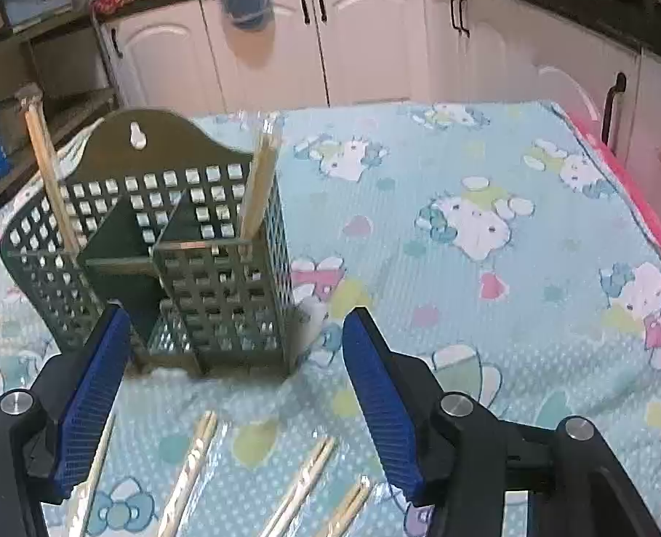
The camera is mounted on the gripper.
Operator: Given pixel [217, 94] and pixel [186, 505], return the one farther from the camera.
Robot: Pixel [217, 94] sits farther back.
Operator: Given pixel [417, 209] and pixel [61, 158], return the one farther from the camera.
Robot: Pixel [61, 158] sits farther back.
Operator: Given pixel [14, 121] and pixel [577, 188], return the one farther from the camera.
Robot: Pixel [14, 121] sits farther back.
Operator: What is the distance between the camera and pixel [165, 132]?
Robot: I'd estimate 10.1 inches.
